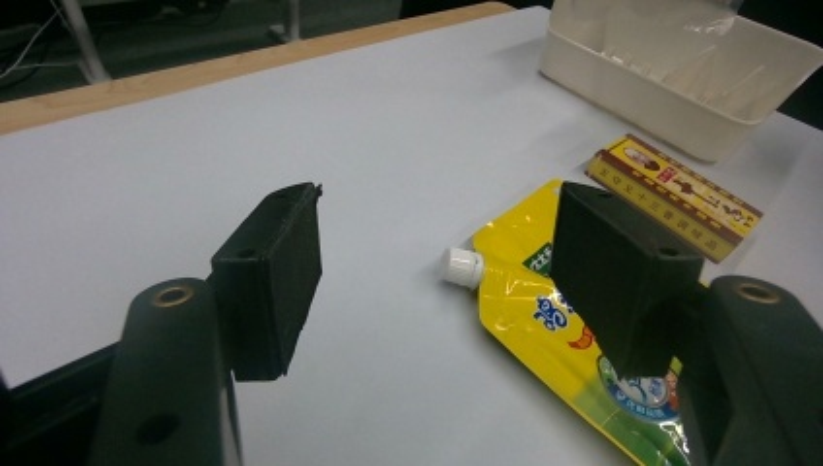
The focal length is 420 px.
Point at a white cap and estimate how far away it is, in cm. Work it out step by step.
Pixel: (460, 261)
Endpoints: (445, 268), (482, 268)
Size in pixels = 482 − 445 = 37 px
Physical size ≈ 2.1 cm
Distance = focal length × physical size ÷ size in pixels = 420 × 2.1 ÷ 37 = 23.8 cm
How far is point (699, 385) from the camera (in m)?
0.07
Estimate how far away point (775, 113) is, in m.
0.52
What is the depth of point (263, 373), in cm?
7.7
